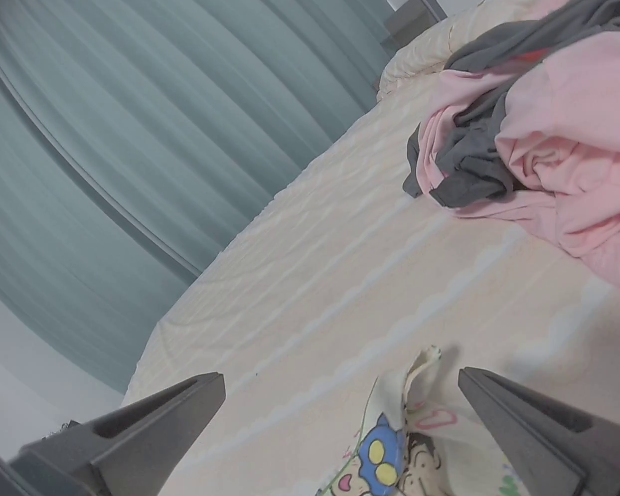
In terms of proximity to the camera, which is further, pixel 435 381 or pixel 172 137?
pixel 172 137

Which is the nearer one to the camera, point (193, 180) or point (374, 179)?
point (374, 179)

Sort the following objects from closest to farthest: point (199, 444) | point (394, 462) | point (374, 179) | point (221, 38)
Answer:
1. point (394, 462)
2. point (199, 444)
3. point (374, 179)
4. point (221, 38)

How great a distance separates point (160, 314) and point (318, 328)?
5.068 feet

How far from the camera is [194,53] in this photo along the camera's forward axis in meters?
0.964

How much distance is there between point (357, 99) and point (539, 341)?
1345 mm

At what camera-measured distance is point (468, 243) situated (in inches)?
7.44

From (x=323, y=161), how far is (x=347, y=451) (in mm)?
757

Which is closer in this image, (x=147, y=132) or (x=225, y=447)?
(x=225, y=447)

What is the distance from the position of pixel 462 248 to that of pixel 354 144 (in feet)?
1.777

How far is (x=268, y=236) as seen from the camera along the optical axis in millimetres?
670

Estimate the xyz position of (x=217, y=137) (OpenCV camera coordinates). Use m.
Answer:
(-0.446, -0.516, 1.141)

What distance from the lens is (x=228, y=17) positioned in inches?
35.89

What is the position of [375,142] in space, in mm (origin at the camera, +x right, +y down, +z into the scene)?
(142, -233, 532)

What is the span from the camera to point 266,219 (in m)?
0.825

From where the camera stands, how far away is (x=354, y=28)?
1.061 meters

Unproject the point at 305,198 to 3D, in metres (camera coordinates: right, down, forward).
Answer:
(-0.012, -0.124, 0.638)

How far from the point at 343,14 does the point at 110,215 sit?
159.1 cm

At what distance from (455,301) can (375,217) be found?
0.185 meters

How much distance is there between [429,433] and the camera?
0.106 meters

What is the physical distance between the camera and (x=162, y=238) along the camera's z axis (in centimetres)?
130.1

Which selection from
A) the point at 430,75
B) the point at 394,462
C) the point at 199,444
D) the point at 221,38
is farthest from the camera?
the point at 221,38

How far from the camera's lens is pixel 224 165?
119.5 centimetres
